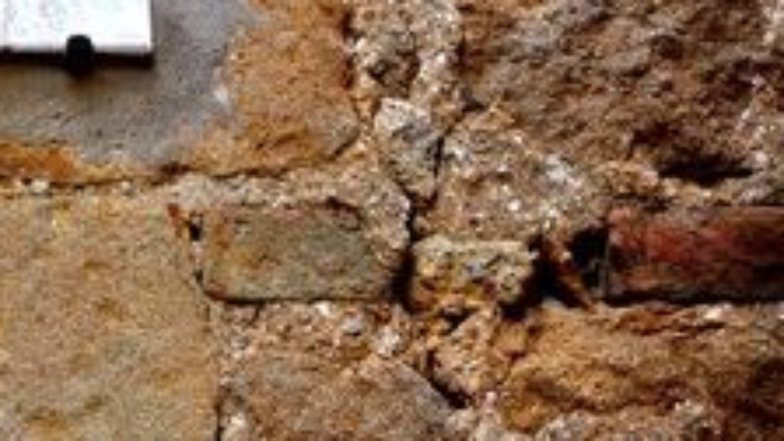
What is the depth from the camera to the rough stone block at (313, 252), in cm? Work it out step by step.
Opposite edges: (200, 253), (403, 249)
Actual size across the view ≈ 14.1 cm
Size in pixels = √((403 - 200)² + (253 - 249)²) = 203 px
Focal length ≈ 4440 px
Distance from the camera = focal length × actual size / size in pixels = 4440 × 14.1 / 203 = 308.4 cm
